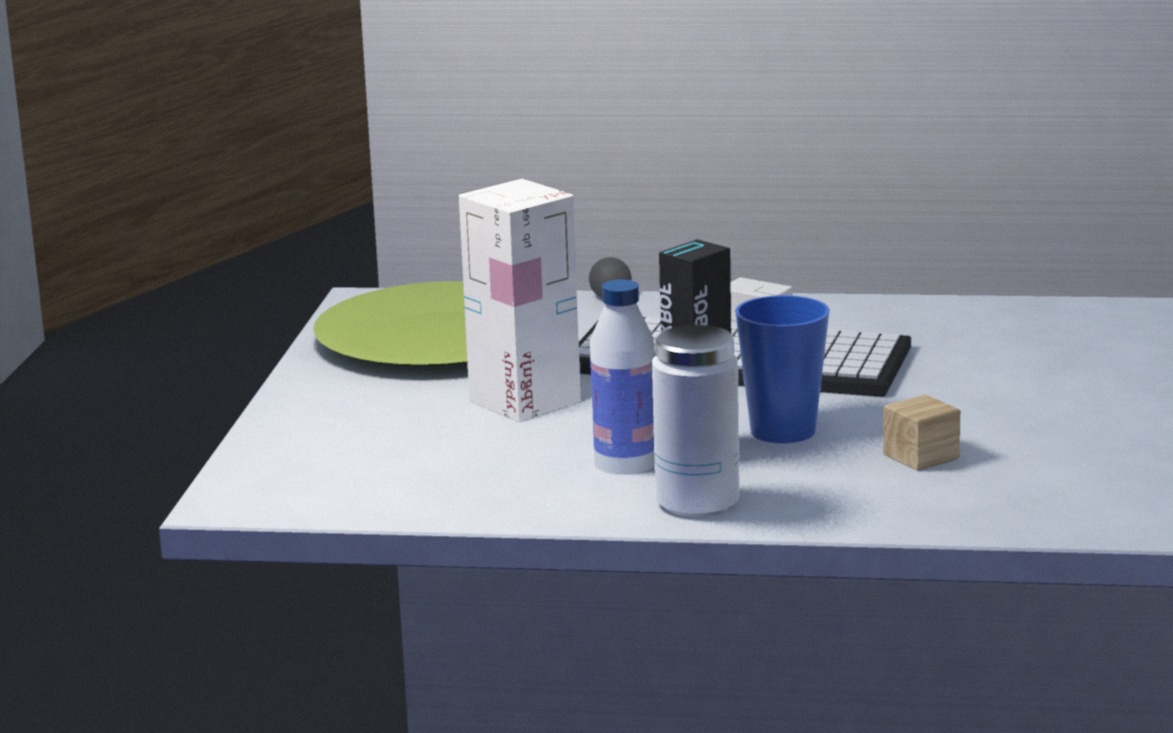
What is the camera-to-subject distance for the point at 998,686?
2862 mm

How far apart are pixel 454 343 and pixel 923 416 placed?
1.710 ft

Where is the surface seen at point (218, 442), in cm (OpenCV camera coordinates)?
(-68.3, 14.0, 457.4)

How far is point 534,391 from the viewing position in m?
2.16

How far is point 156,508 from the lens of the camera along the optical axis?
14.086 ft

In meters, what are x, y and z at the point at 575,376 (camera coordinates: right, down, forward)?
(-0.009, 0.009, 2.187)

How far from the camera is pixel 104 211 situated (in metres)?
5.27

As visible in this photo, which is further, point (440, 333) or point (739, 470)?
point (440, 333)

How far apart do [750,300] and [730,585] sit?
818 millimetres

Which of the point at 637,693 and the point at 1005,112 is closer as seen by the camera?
the point at 1005,112

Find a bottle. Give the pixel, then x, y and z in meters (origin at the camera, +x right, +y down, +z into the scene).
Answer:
(622, 383), at (0.030, 0.014, 2.012)

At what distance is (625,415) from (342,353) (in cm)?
37.2

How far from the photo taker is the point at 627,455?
203.4 centimetres

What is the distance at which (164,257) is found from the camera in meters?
5.45

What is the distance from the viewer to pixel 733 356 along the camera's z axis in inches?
76.16

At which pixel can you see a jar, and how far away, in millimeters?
[696,421], 1920 millimeters

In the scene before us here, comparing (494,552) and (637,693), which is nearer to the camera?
(494,552)

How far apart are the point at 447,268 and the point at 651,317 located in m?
0.47

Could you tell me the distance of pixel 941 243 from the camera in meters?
2.69
